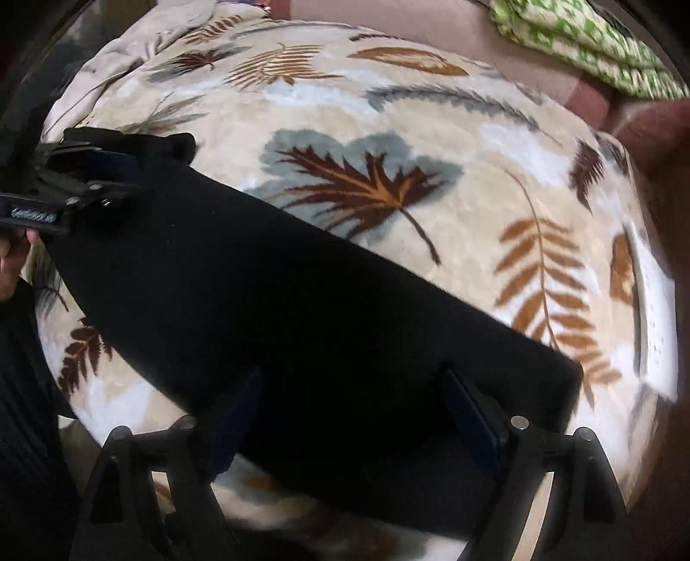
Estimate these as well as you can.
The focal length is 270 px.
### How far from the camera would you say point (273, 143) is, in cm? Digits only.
16.9

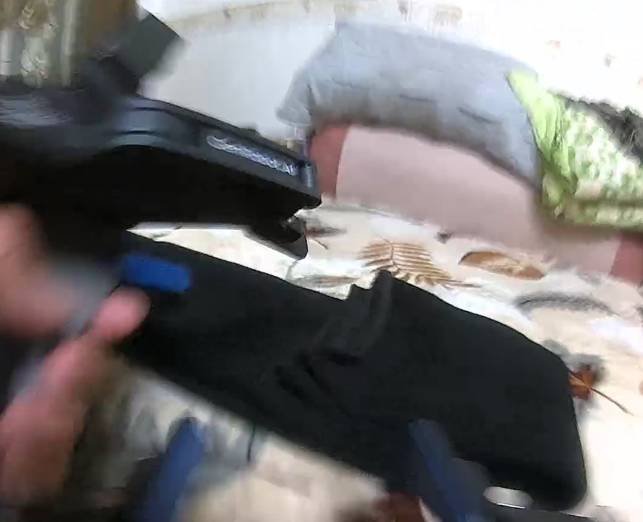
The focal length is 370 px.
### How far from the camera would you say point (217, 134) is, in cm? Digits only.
10.8

